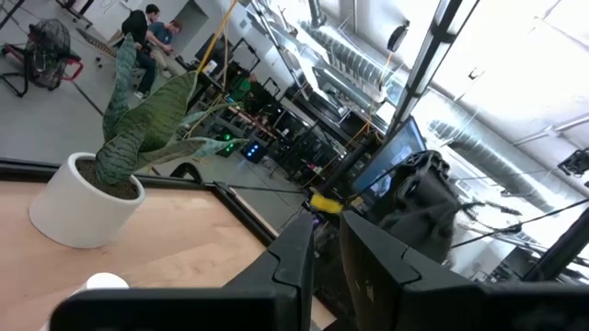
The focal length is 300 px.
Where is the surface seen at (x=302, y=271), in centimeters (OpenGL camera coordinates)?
(0.1, -2.2, -6.4)

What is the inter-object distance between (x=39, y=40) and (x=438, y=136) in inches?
166.63

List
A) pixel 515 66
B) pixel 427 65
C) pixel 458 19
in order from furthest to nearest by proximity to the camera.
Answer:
pixel 515 66 → pixel 427 65 → pixel 458 19

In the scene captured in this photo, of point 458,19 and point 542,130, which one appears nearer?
point 458,19

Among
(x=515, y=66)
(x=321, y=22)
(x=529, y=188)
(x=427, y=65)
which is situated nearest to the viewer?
(x=427, y=65)

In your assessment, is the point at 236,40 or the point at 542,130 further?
the point at 236,40

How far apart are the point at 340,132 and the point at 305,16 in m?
1.752

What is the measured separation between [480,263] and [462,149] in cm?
143.9

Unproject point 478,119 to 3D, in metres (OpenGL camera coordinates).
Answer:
(2.279, 0.623, -3.721)

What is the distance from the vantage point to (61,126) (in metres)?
2.230

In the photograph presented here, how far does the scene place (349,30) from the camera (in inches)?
160.98

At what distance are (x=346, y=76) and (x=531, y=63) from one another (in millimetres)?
2413

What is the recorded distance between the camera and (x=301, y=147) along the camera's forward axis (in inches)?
181.43

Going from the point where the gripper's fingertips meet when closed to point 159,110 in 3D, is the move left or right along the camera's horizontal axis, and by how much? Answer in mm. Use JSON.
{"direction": "left", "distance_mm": 153}

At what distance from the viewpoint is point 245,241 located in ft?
2.341

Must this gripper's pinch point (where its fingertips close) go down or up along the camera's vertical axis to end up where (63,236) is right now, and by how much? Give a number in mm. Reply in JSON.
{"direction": "down", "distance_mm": 57}

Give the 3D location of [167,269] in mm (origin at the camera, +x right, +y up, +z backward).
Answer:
(-186, -146, -425)

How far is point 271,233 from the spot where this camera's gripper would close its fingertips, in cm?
75.5

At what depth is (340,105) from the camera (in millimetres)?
4662

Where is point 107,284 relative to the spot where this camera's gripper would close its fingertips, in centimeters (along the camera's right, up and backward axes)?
(-16.6, -7.7, -13.3)

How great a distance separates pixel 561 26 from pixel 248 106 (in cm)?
350.6

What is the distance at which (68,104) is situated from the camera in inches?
102.46

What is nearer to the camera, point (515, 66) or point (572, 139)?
point (515, 66)

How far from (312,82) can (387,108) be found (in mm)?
1219

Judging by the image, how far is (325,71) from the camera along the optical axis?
14.999ft

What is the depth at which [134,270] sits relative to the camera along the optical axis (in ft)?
1.244

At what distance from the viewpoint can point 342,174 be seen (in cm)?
143.6
